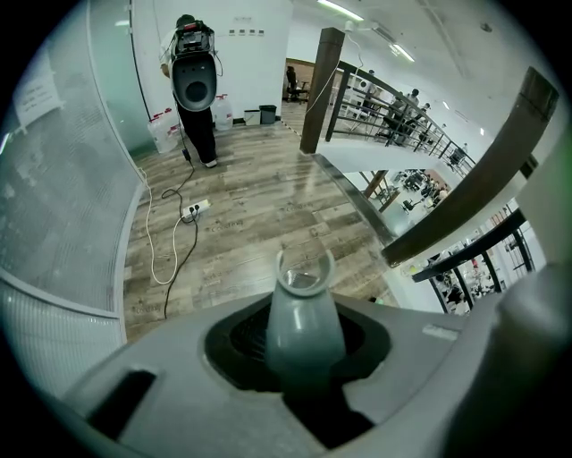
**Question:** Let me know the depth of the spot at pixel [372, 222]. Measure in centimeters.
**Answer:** 104.3 centimeters from the camera.

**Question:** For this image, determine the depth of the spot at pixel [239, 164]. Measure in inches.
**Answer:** Roughly 50.5 inches from the viewpoint.

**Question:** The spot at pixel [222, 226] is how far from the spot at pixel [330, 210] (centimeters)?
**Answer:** My estimate is 81.6 centimeters.

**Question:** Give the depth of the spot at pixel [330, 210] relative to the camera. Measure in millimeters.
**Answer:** It's 1057 millimeters away.

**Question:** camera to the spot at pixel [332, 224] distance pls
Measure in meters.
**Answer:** 0.985 meters, roughly.

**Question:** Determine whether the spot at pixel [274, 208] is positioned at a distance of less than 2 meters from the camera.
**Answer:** yes

